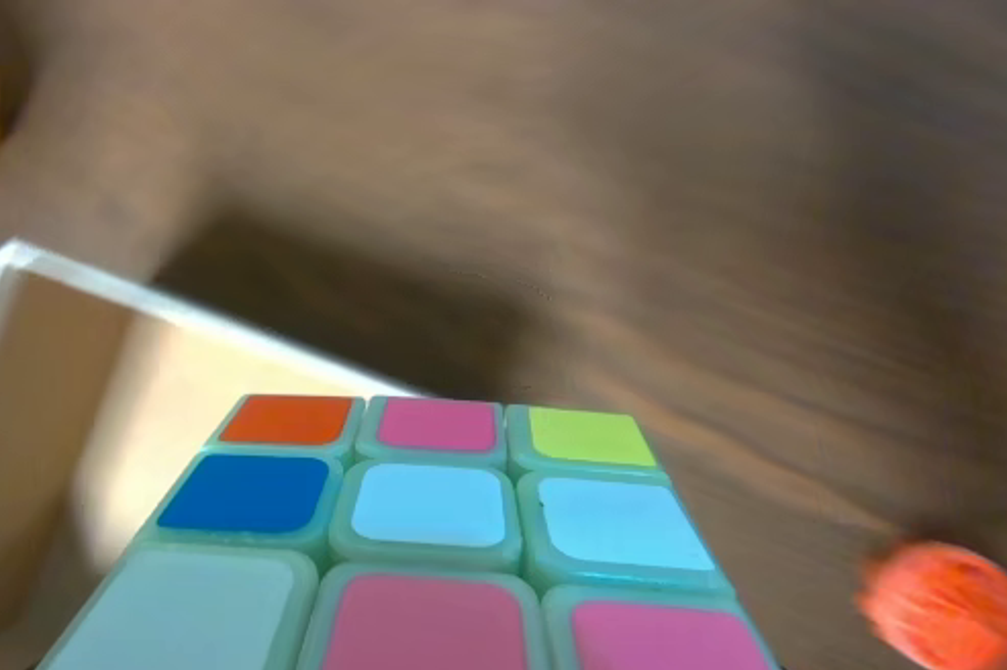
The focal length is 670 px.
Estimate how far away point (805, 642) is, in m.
0.299
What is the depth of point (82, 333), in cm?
29.6
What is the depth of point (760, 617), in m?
0.302
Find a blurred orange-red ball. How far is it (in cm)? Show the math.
Location: (940, 609)
Edges: (921, 664), (975, 554)
Size in pixels = sqrt((975 - 921)^2 + (664 - 554)^2) = 123 px
Actual size: about 5.1 cm
Distance from the camera = focal length * actual size / size in pixels = 670 * 5.1 / 123 = 27.8 cm
